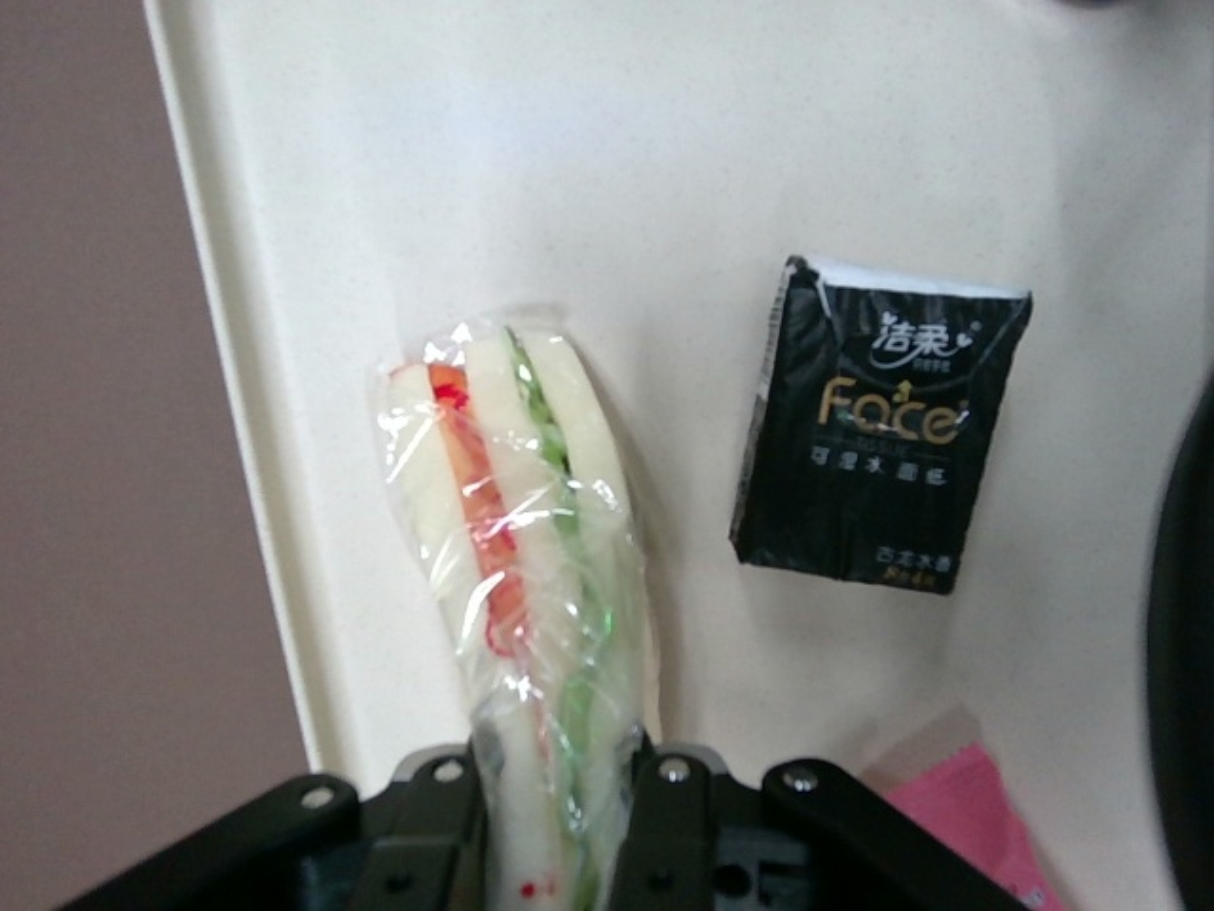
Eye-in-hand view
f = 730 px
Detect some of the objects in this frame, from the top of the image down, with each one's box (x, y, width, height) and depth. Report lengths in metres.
- black tissue pack: [730, 256, 302, 338]; 0.160 m
- pink packet: [886, 744, 178, 167]; 0.196 m

